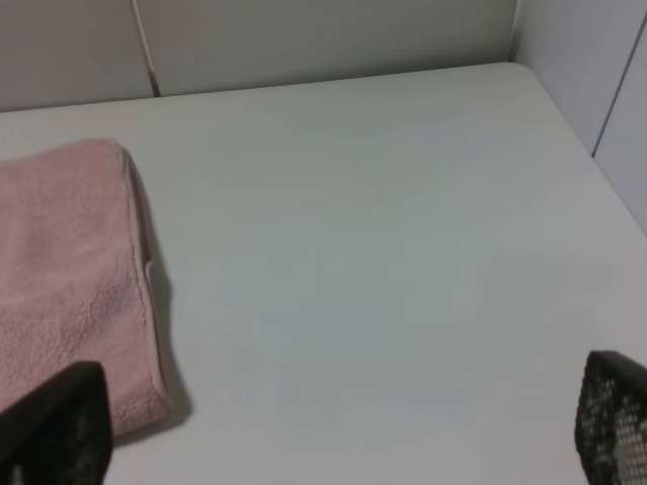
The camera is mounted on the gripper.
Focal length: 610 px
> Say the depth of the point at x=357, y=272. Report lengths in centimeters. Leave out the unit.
48.7
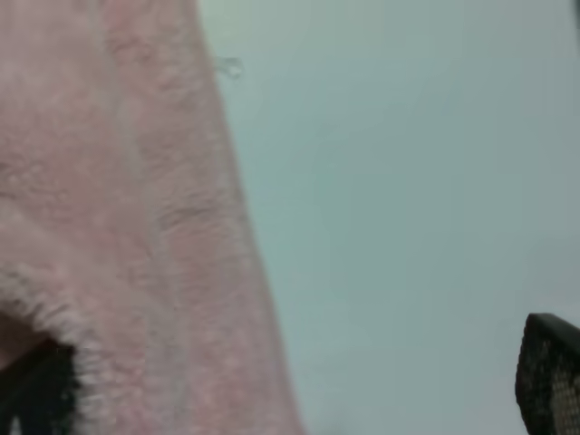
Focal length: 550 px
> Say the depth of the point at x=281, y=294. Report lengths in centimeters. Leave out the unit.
20.0
